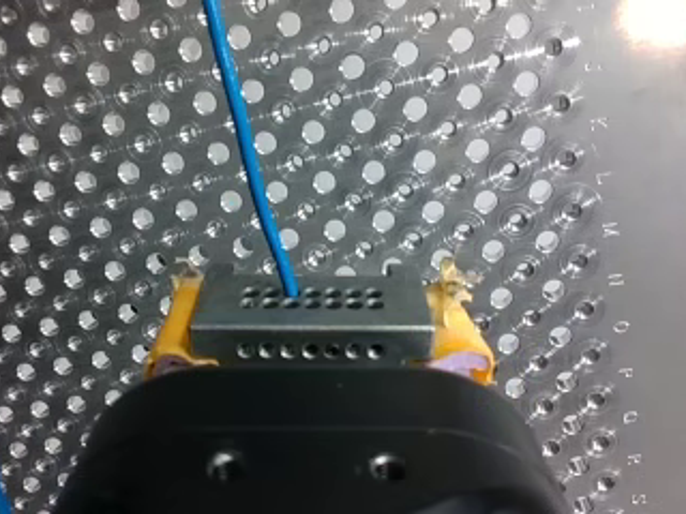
3D distance between pixel x=226, y=26 and the grey connector at x=307, y=311: 0.16 m.
the grey connector at x=307, y=311 depth estimate: 0.12 m.
more distant: pixel x=549, y=371 or pixel x=624, y=58: Pixel x=549, y=371.
pixel x=91, y=253 depth value: 0.28 m.
